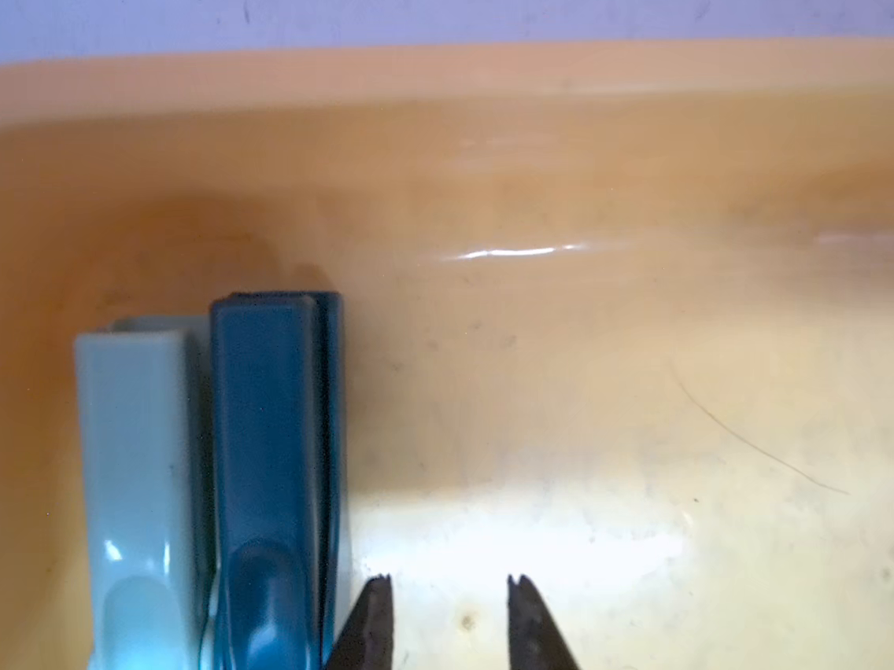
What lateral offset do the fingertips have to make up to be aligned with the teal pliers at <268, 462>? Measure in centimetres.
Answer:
left by 3.6 cm
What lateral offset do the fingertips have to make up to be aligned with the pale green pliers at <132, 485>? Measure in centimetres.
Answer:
left by 6.1 cm
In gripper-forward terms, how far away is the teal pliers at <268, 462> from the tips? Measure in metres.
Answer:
approx. 0.022 m
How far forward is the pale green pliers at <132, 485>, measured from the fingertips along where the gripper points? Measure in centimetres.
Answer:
approx. 1.6 cm
